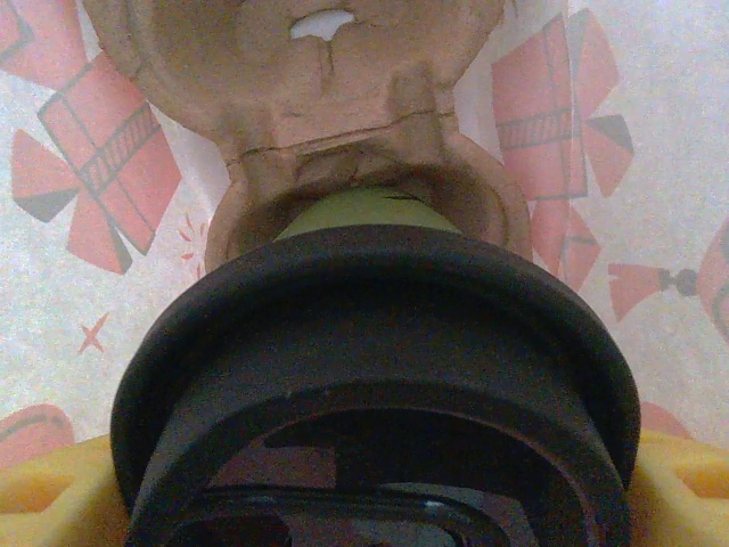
As far as I can tell, the black lid at 376,332 is 5.6 centimetres from the camera.
The takeout coffee at 365,211 appears at a camera distance of 10.7 centimetres.
Depth comparison of the spot at pixel 58,246 and the pulp carrier at 309,101: the farther is the spot at pixel 58,246.
Checking the spot at pixel 347,176 against the spot at pixel 145,423, the farther from the camera turns out to be the spot at pixel 347,176.
The spot at pixel 548,343 sits 6.6 centimetres from the camera.
The spot at pixel 424,491 appears at a camera distance of 6.5 centimetres.
